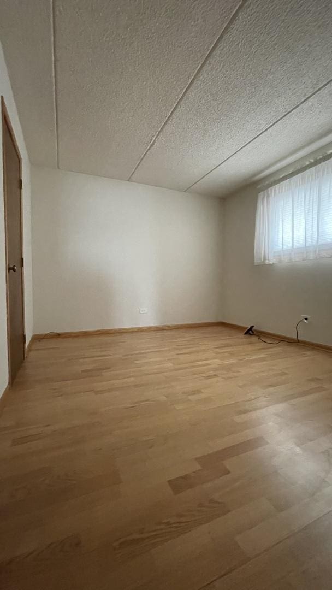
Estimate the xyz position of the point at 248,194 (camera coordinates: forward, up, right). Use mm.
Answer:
(3414, 1642, 1356)

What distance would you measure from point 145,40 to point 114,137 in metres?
1.00

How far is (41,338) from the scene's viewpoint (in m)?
2.79

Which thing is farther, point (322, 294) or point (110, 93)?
point (322, 294)

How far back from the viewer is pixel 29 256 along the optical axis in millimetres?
2580

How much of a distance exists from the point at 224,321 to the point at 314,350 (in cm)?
176

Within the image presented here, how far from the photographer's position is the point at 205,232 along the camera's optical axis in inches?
151

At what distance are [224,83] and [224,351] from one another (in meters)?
2.38

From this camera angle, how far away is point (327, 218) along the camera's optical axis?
2.31 meters

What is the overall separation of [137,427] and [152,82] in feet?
7.74

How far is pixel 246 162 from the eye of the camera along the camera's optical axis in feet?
8.92

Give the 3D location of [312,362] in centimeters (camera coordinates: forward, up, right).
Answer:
(200, -65, 140)

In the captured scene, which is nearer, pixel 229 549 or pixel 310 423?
pixel 229 549

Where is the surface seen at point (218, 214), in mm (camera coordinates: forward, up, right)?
(3926, 1508, 983)

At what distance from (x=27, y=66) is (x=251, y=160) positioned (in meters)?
2.41

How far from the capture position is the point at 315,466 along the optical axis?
2.77 feet

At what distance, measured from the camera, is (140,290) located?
3.40 m

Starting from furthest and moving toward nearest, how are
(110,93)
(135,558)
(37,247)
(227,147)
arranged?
(37,247) → (227,147) → (110,93) → (135,558)

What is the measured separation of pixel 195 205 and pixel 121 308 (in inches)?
88.6

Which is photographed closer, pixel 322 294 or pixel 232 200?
pixel 322 294

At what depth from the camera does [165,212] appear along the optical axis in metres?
3.52

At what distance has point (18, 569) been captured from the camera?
1.68 feet

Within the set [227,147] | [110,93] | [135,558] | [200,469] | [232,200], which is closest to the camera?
[135,558]
